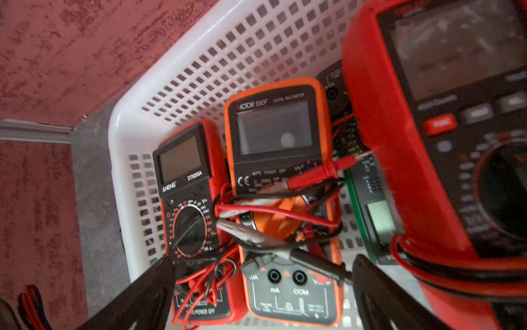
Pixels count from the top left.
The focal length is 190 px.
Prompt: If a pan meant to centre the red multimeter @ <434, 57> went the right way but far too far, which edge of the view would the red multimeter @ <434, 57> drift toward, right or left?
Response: Left.

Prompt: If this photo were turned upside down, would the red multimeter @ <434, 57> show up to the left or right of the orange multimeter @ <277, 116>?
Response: Left.

